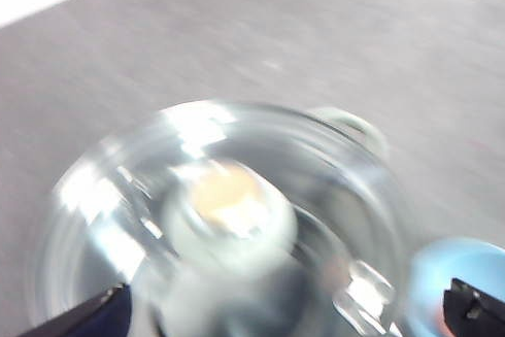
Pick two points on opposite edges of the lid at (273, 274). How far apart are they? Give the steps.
Actual size ≈ 23.2 cm
Edges: (34, 269), (404, 278)
Apparent size = √((404 - 34)² + (278 - 269)²) = 370 px
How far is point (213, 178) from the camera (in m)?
0.26
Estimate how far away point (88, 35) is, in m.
0.59
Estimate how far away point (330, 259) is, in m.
0.39
